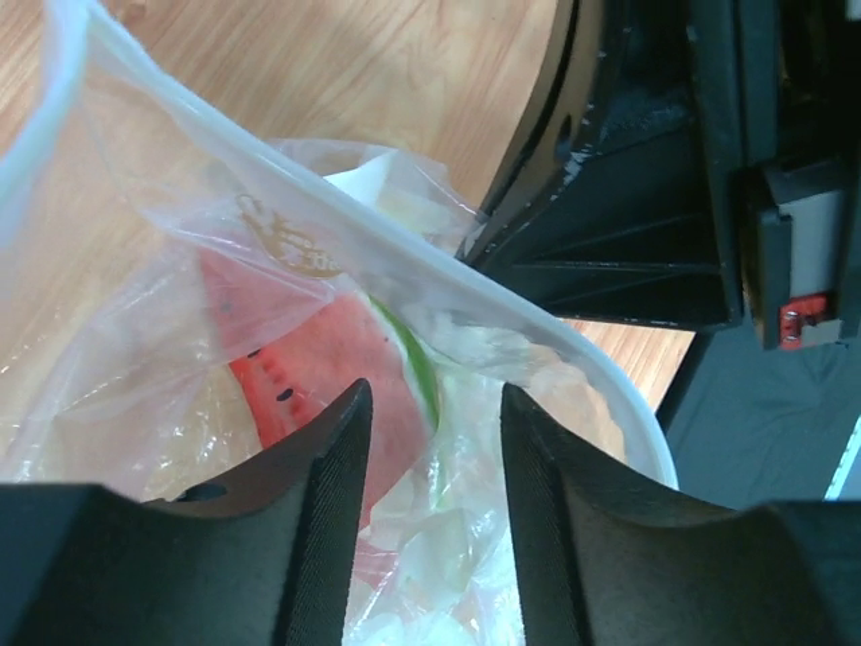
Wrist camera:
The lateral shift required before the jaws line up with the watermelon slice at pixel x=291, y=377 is 0.050 meters left.
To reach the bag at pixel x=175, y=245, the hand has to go left.
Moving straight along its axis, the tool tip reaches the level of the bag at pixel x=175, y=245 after 0.053 meters.
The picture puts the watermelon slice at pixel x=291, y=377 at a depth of 0.179 meters.
